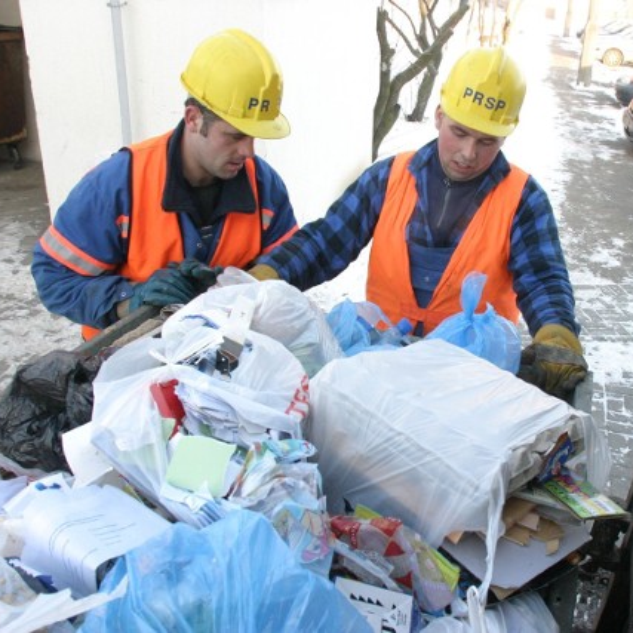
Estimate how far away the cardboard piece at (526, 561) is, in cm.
144.0
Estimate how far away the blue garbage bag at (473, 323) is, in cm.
207.4
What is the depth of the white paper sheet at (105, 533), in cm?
115.1
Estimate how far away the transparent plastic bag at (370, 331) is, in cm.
222.5
